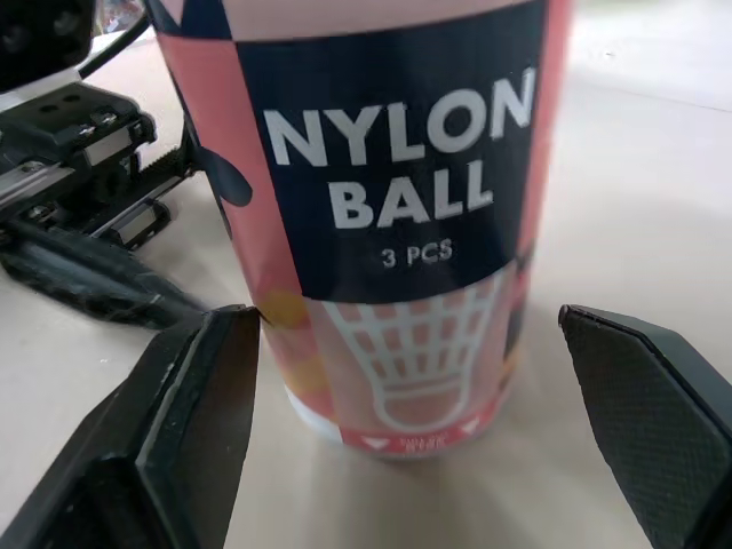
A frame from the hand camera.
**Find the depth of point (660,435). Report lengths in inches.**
2.6 in

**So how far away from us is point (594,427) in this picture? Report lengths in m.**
0.087 m

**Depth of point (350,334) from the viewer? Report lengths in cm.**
8.3 cm

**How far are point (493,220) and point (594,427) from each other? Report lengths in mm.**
48 mm

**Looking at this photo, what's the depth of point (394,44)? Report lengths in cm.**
5.5 cm

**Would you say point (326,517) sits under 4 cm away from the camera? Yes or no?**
no

